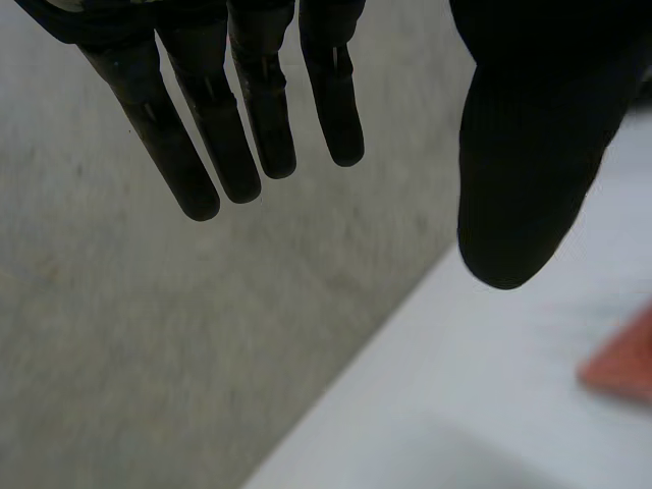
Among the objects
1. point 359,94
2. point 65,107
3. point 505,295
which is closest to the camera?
point 505,295

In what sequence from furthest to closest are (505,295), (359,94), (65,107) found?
(359,94) > (65,107) > (505,295)

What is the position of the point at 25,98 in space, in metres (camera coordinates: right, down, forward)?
(-0.416, -0.207, 0.547)

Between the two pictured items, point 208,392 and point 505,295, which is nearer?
point 505,295

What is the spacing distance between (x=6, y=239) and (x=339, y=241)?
466 mm

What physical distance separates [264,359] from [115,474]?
0.247 metres

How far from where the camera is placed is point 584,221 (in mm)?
460

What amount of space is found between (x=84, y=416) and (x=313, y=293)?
1.175 ft

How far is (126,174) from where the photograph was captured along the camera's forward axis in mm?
576

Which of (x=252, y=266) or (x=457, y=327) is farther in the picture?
(x=252, y=266)

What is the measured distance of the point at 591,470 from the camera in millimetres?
245

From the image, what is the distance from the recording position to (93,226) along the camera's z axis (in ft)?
1.829

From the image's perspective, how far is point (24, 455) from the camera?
51.2 cm

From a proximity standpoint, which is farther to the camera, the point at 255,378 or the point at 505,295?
the point at 255,378

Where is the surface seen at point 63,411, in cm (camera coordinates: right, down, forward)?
(-35.1, 21.7, 52.8)

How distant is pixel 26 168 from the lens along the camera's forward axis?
0.540m

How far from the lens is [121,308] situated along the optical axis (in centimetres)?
55.8

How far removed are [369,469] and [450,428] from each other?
9.9 cm

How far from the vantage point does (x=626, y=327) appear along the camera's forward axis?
288 mm

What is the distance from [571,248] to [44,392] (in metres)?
0.676

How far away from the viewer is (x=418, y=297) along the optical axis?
0.651 metres

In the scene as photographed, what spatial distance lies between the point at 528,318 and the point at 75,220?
0.582 metres

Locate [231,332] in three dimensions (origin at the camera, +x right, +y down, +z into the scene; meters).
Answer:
(-0.143, 0.127, 0.599)
